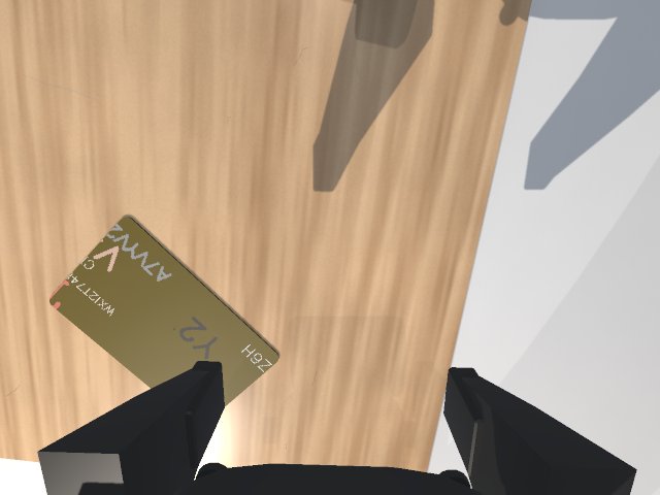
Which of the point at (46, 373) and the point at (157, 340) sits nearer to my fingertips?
point at (157, 340)

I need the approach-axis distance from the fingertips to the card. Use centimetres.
4.7

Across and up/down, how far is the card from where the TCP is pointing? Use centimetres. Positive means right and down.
(-7.4, -0.1)

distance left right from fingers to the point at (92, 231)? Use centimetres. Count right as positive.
-9.7

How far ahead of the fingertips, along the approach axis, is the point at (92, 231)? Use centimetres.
4.8

